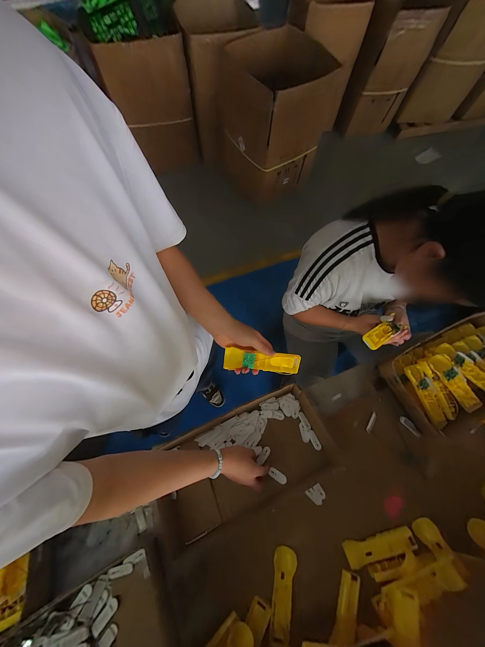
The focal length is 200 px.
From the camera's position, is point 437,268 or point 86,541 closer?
point 437,268

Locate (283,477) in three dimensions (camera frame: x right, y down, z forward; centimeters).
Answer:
(10.6, 39.5, 52.5)

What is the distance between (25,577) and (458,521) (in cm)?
98.7

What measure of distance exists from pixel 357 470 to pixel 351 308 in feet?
1.470

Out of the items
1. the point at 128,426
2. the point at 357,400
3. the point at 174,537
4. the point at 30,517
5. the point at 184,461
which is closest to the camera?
the point at 30,517

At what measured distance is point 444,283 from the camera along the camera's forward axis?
0.397 metres

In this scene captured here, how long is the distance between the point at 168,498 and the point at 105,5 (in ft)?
7.792

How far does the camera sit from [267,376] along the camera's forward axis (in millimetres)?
1254

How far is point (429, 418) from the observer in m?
0.543

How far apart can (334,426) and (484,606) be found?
0.359 metres

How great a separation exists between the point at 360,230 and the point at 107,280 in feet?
1.743

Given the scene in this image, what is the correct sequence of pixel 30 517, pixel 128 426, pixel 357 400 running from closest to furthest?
pixel 30 517 < pixel 128 426 < pixel 357 400

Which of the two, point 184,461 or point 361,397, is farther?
point 361,397

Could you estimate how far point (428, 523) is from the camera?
50.1 centimetres

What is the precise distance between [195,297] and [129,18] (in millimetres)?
1868

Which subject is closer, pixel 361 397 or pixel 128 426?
pixel 128 426

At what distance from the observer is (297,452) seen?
1.801 feet

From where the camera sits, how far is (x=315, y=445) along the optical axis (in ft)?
1.816

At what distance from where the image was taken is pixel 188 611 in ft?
1.505

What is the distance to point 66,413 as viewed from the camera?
20.9 centimetres

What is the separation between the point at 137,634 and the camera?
0.397 m

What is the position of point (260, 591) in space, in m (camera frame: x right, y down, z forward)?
(0.045, 0.683, 0.522)

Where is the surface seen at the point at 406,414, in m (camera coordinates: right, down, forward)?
(0.468, 0.262, 0.586)
